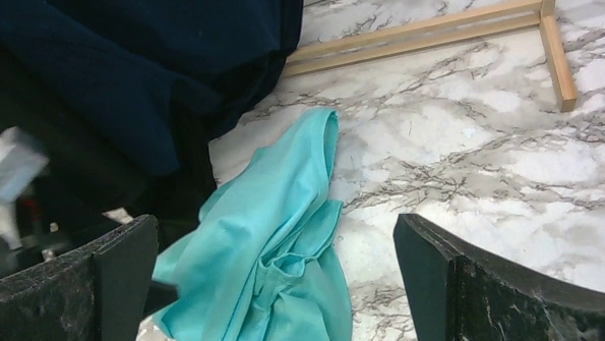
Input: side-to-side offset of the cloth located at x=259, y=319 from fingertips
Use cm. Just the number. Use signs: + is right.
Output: -2.9
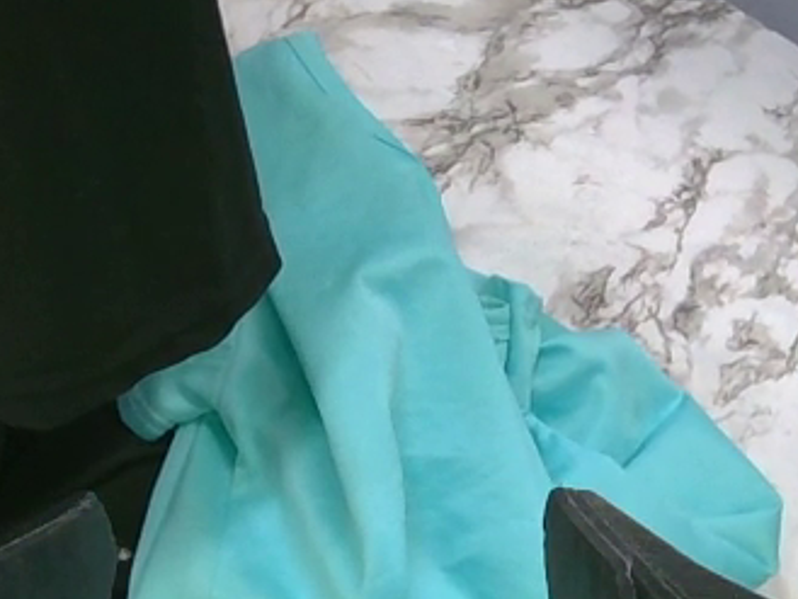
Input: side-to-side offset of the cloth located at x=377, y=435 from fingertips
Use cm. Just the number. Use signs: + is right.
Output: +1.0
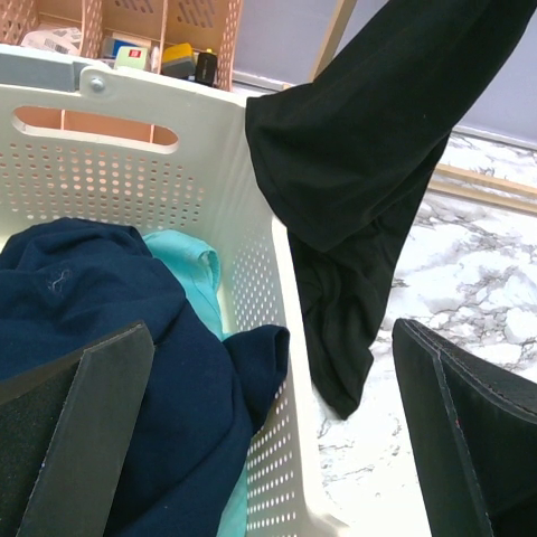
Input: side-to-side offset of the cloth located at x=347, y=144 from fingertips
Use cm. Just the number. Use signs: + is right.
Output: +4.3
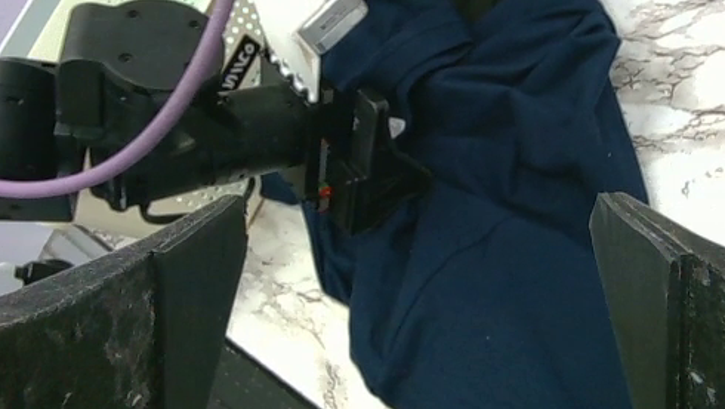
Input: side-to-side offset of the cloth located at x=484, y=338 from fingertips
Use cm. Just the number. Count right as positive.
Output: +3.0
